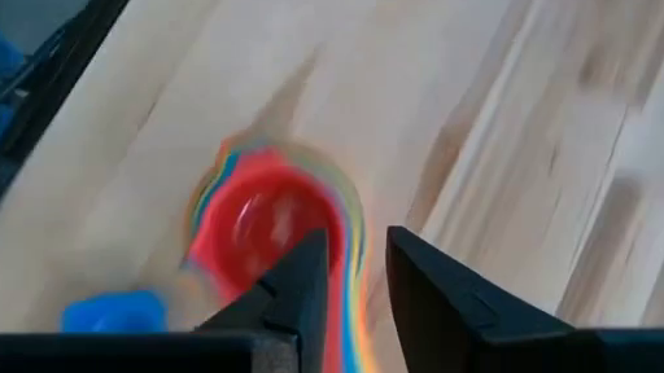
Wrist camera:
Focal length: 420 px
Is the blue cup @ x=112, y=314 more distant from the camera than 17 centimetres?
Yep.
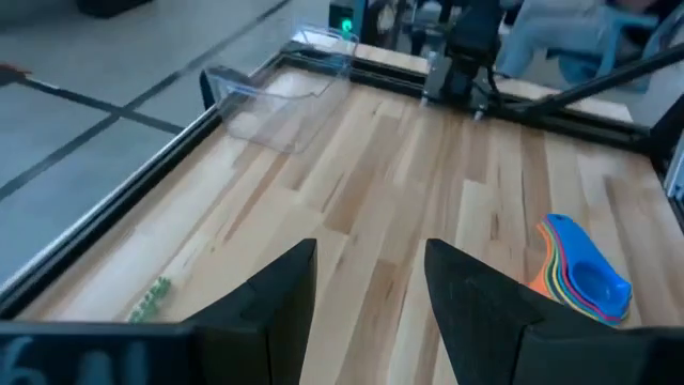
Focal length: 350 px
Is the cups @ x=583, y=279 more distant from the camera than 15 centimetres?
Yep.
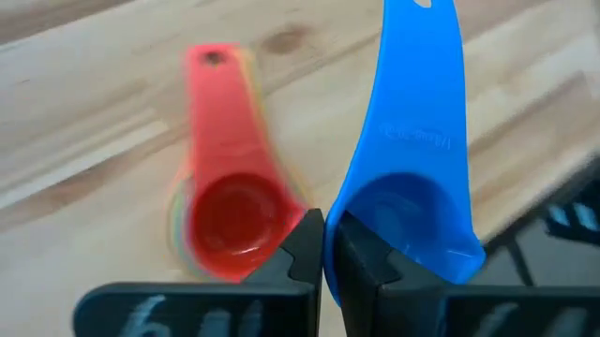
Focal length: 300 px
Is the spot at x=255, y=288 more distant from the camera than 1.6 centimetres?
Yep.
